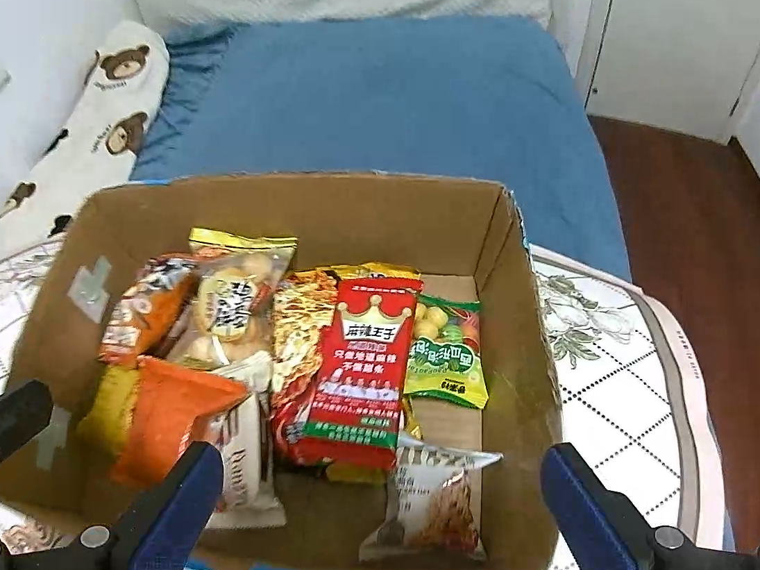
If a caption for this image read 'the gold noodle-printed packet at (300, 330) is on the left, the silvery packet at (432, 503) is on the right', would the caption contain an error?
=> no
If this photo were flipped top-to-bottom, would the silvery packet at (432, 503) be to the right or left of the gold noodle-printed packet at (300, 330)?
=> right
